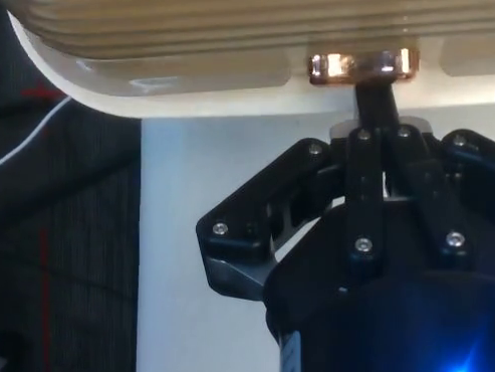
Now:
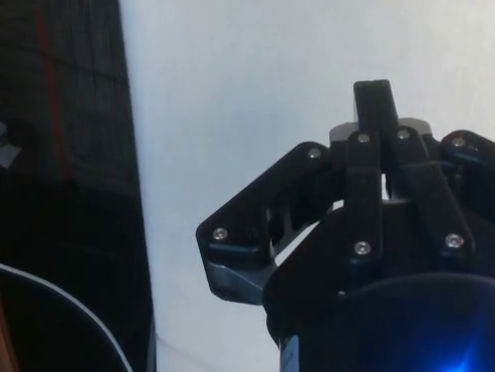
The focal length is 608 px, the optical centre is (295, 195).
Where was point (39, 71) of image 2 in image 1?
[36, 284]
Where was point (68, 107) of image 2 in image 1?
[60, 317]
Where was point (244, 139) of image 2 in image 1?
[229, 330]
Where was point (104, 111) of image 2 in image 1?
[94, 320]
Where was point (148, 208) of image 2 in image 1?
out of view
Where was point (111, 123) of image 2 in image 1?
[100, 331]
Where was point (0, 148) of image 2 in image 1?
out of view
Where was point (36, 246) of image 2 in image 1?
out of view
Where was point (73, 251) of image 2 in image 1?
out of view
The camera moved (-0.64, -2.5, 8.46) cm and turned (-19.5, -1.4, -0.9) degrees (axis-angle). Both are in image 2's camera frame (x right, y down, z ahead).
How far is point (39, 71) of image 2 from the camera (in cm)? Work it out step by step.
Match in image 1: (36, 284)
Lens distortion: small
Without the rotation = (36, 284) rotated by (19.5, 1.4, 0.9) degrees = (51, 71)
Shift in x = 51 - 39 = 12 px
Pixels from centre = 51 - 295 = -244 px
Depth = (focal length · move right - pixels from centre · move ahead) / shift = (608 · (-0.64) - (-244) · 8.46) / 12 = (-389.12 - (-2064.24)) / 12 = 1675.12 / 12 = 139.6 cm
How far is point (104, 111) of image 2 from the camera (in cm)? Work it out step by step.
Match in image 1: (94, 320)
Lens distortion: small
Without the rotation = (94, 320) rotated by (19.5, 1.4, 0.9) degrees = (112, 108)
Shift in x = 112 - 104 = 8 px, too small to triangulate
Estimated depth ≈ 143.9 cm
